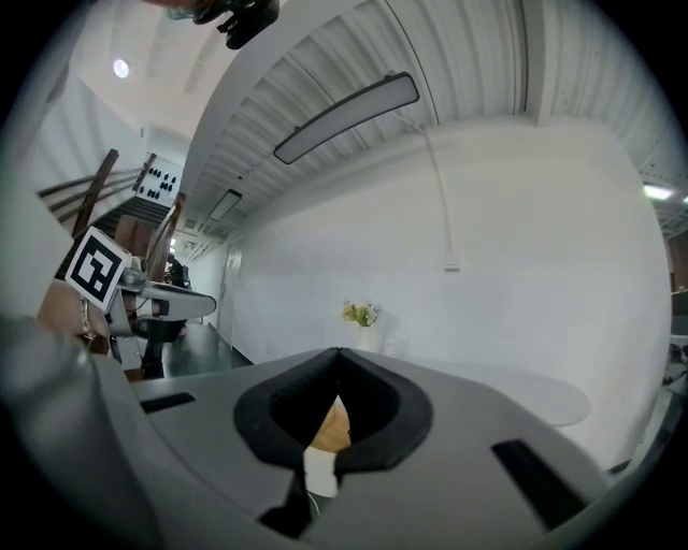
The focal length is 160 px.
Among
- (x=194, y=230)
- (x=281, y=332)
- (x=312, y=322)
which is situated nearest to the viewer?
(x=312, y=322)

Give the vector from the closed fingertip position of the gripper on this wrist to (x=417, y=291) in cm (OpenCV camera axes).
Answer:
(48.3, 7.9, 86.5)

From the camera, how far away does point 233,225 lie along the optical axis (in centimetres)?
309.7

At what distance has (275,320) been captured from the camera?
1.77 meters

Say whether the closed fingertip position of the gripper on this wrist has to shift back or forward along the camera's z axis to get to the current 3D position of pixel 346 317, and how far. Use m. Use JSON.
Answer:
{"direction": "forward", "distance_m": 0.692}

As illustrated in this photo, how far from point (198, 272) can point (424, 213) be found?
7.03 meters

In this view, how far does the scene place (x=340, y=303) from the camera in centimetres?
129.3

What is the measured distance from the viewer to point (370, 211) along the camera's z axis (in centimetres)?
130.3

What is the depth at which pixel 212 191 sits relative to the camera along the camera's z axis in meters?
2.23

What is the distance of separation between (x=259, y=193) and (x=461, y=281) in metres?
2.94

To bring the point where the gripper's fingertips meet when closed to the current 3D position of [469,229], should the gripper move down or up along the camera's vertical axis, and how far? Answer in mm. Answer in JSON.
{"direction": "up", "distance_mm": 311}

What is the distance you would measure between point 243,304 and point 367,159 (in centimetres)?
266.7

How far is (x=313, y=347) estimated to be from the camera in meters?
1.36

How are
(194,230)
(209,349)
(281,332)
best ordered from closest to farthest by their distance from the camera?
(281,332) → (209,349) → (194,230)

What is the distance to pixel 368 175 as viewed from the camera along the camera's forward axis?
4.593 feet

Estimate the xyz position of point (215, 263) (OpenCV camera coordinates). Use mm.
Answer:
(-3679, -204, 4049)

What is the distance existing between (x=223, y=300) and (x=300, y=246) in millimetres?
2715

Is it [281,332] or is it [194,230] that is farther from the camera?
[194,230]

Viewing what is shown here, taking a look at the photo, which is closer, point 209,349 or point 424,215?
point 424,215

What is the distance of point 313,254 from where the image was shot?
160.0 cm

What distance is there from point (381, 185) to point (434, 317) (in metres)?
1.12

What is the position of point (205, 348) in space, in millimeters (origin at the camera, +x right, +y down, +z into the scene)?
(-2523, 1444, 2329)

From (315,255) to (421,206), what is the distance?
102.4cm

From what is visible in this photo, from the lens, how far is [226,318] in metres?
2.82

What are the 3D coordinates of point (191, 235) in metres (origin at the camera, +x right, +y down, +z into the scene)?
(-4.315, -1.006, 3.651)

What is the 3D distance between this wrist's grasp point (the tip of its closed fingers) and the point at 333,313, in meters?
1.24
